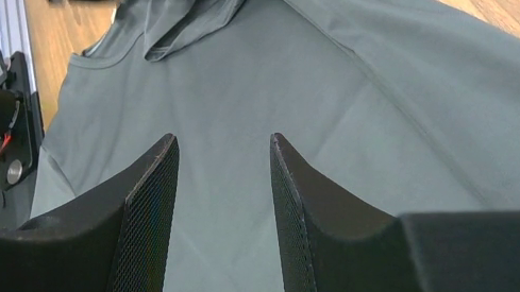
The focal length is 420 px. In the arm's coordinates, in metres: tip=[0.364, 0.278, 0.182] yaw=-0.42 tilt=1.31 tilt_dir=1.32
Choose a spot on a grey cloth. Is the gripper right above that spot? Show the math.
Grey cloth: pixel (423, 108)
Spot straight below the gripper: (363, 194)
Gap right in the image ~ 0.047 m
Gap up in the image ~ 0.051 m
Image right, in the arm's axes = (cos(yaw), sin(yaw)) = (cos(-0.42), sin(-0.42)) = (0.913, -0.408)
Image up, in the arm's axes = (-sin(yaw), cos(yaw)) = (0.408, 0.913)
Move = gap right * image right + gap up * image up = 0.047 * (0.913, -0.408) + 0.051 * (0.408, 0.913) = (0.064, 0.027) m
New position = tip + move = (0.364, 0.278) + (0.064, 0.027) = (0.428, 0.305) m
Distance to move = sqrt(0.064**2 + 0.027**2) = 0.069 m
Lined up (within 0.02 m)? 0.069 >= 0.02, so no
